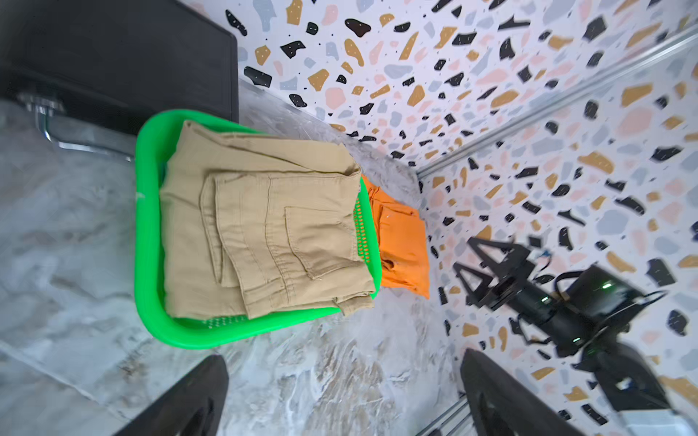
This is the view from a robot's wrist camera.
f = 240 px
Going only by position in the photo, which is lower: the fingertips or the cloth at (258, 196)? The fingertips.
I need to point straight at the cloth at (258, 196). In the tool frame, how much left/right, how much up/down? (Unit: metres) Left by 0.121 meters, down by 0.035 meters.
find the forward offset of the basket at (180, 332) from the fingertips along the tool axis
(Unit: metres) 0.107 meters.
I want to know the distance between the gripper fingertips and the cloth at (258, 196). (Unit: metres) 0.284 meters.
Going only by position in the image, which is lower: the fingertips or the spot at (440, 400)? The spot at (440, 400).
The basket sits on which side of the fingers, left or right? Left.
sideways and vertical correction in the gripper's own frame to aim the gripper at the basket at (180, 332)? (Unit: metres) Left by 0.164 meters, down by 0.113 meters.
